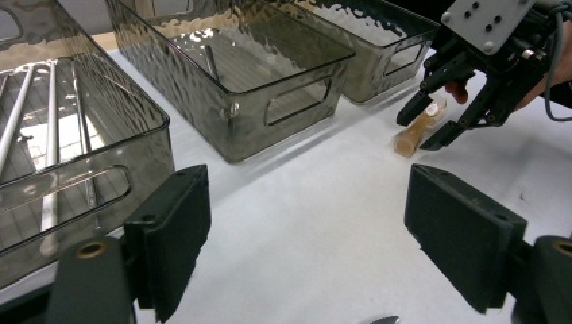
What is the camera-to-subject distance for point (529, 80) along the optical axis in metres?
0.24

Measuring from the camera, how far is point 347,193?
26.4cm

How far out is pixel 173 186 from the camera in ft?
0.27

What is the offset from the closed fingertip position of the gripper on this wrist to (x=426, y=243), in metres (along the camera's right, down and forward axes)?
(0.034, 0.017, -0.024)

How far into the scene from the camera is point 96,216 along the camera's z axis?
187 millimetres

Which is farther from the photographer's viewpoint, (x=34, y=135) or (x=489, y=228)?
(x=34, y=135)

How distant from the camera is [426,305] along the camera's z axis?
0.20 m

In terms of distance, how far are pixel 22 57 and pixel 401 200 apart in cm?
42.5

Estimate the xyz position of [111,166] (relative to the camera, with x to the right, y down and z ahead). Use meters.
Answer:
(-0.102, 0.002, 0.170)

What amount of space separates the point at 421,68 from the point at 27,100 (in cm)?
51.2

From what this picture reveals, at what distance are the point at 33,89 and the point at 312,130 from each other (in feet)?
0.95

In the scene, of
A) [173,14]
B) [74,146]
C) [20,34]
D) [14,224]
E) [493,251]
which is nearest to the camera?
[493,251]

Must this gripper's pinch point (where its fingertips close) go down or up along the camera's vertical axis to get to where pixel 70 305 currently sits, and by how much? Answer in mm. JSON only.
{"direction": "down", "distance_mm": 16}

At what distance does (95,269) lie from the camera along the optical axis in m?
0.06

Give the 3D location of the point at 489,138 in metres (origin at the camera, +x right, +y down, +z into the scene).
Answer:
(0.252, -0.030, 0.360)

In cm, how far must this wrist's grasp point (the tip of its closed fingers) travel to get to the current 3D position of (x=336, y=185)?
16.1

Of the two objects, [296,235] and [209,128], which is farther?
[209,128]

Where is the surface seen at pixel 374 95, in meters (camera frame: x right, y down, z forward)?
(0.115, -0.087, 0.379)

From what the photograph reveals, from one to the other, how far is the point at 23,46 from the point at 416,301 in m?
0.45

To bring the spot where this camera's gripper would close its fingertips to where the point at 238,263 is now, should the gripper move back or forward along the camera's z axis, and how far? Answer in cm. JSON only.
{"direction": "forward", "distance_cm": 9.1}

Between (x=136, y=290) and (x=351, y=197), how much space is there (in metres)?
0.22

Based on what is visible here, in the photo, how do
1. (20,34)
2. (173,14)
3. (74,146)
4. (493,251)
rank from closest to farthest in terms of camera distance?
(493,251), (74,146), (20,34), (173,14)

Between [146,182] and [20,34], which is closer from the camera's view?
[146,182]

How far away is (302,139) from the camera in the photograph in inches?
12.10

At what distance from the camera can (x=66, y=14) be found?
0.878ft

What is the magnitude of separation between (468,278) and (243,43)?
417mm

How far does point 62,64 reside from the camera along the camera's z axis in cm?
33.3
